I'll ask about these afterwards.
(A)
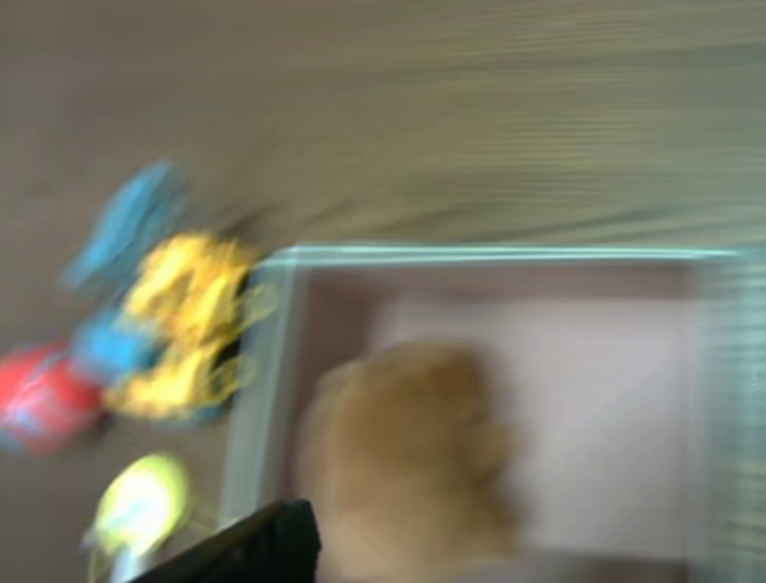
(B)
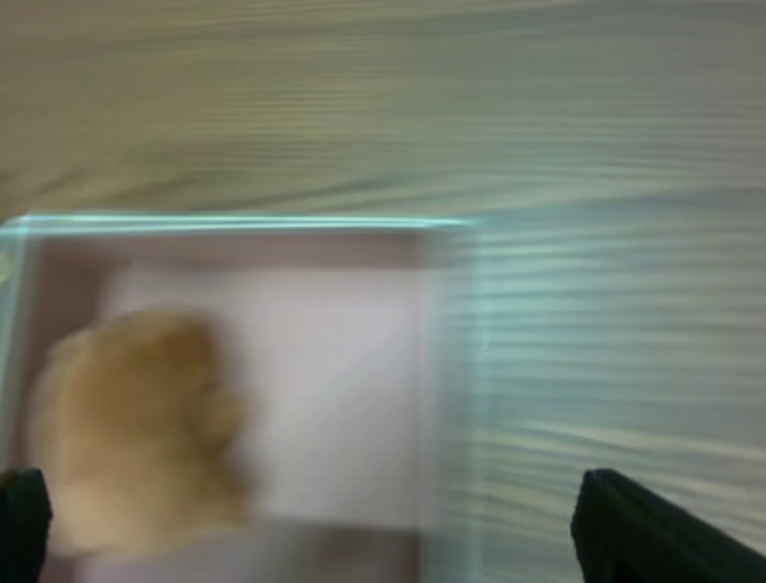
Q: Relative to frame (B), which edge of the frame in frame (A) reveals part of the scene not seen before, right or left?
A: left
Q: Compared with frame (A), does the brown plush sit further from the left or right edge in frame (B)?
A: right
